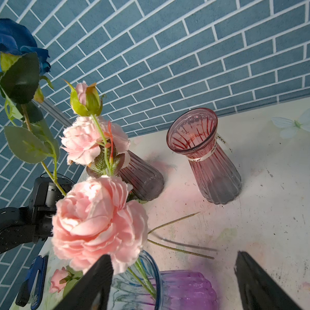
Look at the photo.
**The reddish vase at 209,165: how far in front of the fingers, along the direction the hand points? Answer in millimetres. Just the number.**
244

**What's the horizontal offset of the reddish vase at 209,165 from the tool tip in this view? Answer in millimetres. Just the number. Count left as positive.**
-79

